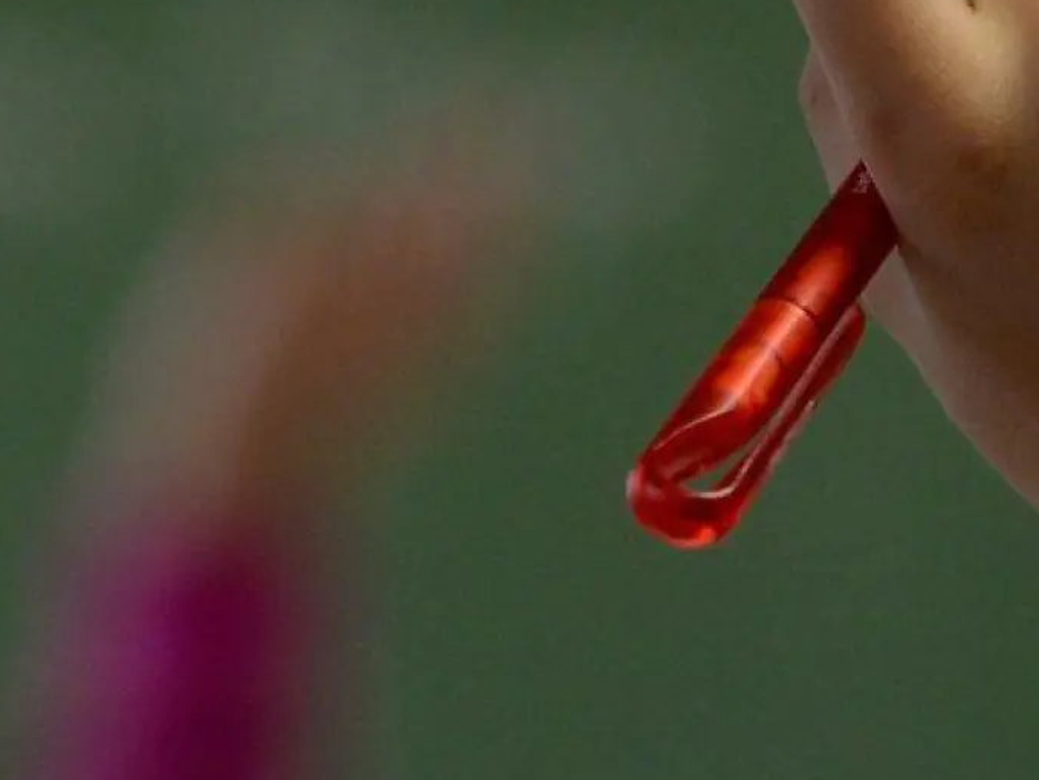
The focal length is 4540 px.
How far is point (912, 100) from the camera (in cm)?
61.0
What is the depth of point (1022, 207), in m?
0.62
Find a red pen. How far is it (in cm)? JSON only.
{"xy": [766, 373], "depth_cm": 62.6}
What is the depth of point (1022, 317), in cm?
62.9
